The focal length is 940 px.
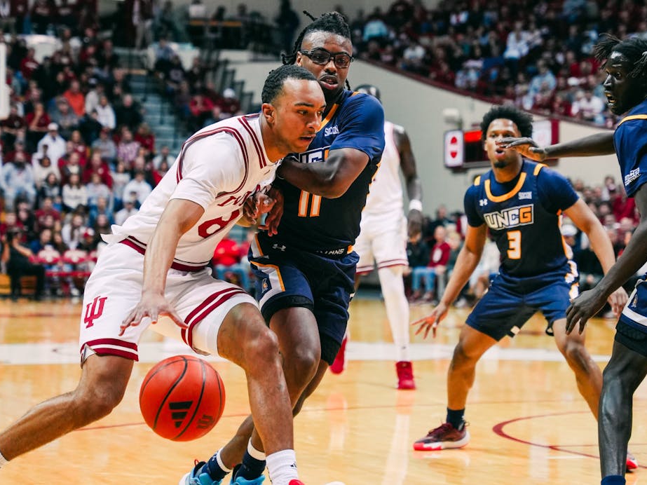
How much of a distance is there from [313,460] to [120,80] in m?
19.2

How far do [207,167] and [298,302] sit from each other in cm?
88

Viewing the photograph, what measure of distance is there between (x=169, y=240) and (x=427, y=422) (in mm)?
3400

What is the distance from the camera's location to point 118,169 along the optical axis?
19792 mm

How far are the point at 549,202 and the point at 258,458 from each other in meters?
2.66

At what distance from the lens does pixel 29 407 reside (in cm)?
660

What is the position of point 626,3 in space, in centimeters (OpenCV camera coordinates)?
(732, -577, 2268)

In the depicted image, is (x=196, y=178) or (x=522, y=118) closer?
(x=196, y=178)

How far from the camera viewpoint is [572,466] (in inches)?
207

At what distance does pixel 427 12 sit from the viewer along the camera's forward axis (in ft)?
90.0

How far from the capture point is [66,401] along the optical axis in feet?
12.9

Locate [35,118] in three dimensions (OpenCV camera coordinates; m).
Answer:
(-6.18, -2.67, 20.12)

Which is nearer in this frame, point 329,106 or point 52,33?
point 329,106

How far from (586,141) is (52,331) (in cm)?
889

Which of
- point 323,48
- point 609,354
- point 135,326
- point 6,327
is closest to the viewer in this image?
point 135,326

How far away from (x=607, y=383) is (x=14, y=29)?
2231 cm

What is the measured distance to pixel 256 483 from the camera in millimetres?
4339

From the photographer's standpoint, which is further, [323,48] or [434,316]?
[434,316]

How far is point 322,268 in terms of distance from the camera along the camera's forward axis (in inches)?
183

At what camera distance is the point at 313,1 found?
92.3 ft

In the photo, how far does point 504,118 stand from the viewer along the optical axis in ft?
19.9

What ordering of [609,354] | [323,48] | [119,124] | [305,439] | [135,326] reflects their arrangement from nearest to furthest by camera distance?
[135,326], [323,48], [305,439], [609,354], [119,124]

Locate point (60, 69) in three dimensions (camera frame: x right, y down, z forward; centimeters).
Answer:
(-614, -403, 2190)
